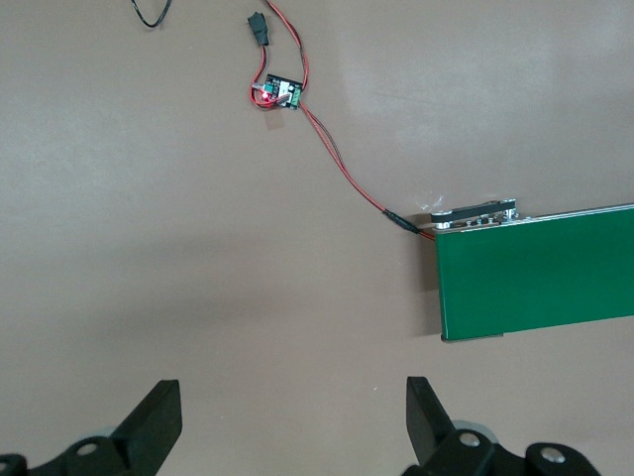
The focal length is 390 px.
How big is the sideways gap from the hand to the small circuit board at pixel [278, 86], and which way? left: 0.045 m
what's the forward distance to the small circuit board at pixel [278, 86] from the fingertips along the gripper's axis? roughly 0.368 m
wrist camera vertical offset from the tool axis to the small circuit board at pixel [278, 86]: up: 0.238 m
